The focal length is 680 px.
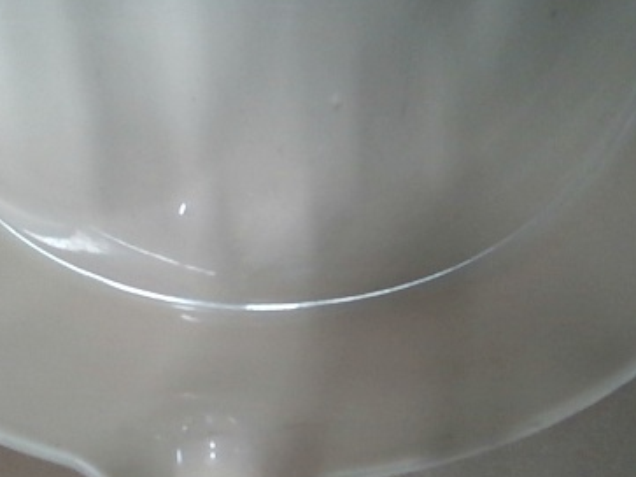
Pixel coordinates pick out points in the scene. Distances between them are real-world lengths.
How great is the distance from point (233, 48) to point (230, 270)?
57mm

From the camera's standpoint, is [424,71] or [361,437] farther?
[424,71]

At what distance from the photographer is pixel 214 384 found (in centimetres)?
16.2

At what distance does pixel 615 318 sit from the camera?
0.476 ft

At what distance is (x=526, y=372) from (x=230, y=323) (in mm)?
76

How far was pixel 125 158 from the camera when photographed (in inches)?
6.99

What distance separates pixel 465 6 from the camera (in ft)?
0.55

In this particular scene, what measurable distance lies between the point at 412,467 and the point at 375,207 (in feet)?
0.23

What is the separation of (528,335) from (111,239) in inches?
4.28

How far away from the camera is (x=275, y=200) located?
181 mm

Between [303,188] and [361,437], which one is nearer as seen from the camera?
[361,437]

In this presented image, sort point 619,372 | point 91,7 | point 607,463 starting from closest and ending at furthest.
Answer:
1. point 619,372
2. point 91,7
3. point 607,463

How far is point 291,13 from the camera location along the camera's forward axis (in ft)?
0.56

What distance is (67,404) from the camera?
145 millimetres

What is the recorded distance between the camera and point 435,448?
0.452ft

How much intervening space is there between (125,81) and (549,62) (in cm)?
10.3

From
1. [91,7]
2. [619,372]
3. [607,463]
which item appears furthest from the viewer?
[607,463]

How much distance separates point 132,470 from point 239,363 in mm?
42

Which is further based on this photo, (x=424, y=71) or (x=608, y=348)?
(x=424, y=71)

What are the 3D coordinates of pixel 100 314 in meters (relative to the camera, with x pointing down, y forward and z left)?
(0.020, 0.174, 0.057)

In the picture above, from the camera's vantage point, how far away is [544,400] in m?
0.14

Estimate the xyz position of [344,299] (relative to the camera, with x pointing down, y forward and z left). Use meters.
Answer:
(0.017, 0.187, -0.007)

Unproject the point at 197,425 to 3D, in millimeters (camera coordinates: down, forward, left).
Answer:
(43, 151, 28)
